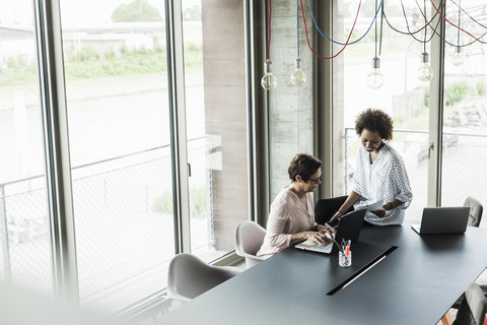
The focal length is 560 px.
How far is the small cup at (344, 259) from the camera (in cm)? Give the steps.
Edges: (345, 251), (345, 267)
Physical size ~ 8.6 cm
Size in pixels = 267 - 251 = 16 px
Depth = focal length * physical size / size in pixels = 560 * 8.6 / 16 = 301.0 cm
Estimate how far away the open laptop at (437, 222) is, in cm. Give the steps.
Edges: (411, 225), (467, 225)
Physical size ~ 35.0 cm
Size in pixels = 467 - 411 = 56 px
Depth = focal length * physical size / size in pixels = 560 * 35.0 / 56 = 350.0 cm
